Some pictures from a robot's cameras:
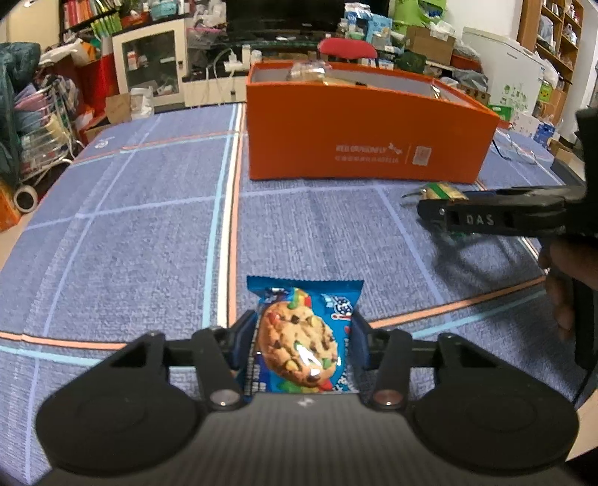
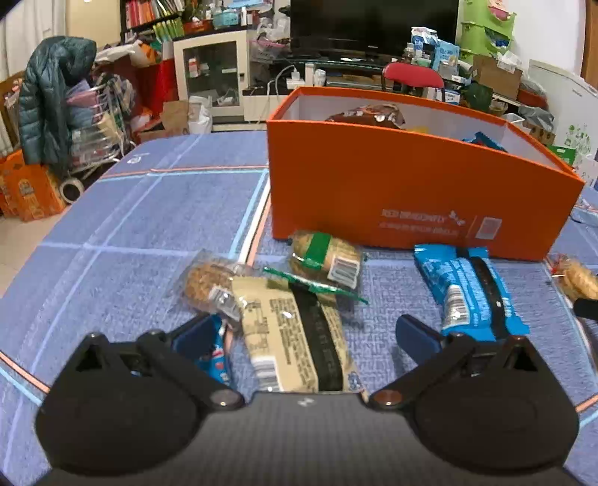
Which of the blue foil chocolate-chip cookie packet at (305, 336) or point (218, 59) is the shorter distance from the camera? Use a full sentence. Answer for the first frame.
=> In the comparison between the blue foil chocolate-chip cookie packet at (305, 336) and point (218, 59), the closer to the camera is the blue foil chocolate-chip cookie packet at (305, 336).
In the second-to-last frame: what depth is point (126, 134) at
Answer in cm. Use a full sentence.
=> As far as I can tell, point (126, 134) is 39.3 cm from the camera.
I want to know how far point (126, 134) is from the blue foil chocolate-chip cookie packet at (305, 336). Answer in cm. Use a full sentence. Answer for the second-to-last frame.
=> Point (126, 134) and the blue foil chocolate-chip cookie packet at (305, 336) are 49.1 cm apart.
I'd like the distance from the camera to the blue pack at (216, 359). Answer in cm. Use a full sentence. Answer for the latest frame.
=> The camera's distance to the blue pack at (216, 359) comes out to 13.2 cm.
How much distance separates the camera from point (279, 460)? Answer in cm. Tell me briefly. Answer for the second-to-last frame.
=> Point (279, 460) lies at roughly 4.3 cm from the camera.
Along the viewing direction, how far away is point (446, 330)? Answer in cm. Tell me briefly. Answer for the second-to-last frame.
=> The z-distance from the camera to point (446, 330) is 17.4 cm.
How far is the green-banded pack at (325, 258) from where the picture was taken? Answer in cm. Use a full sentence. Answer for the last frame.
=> The range from the camera to the green-banded pack at (325, 258) is 18.5 cm.
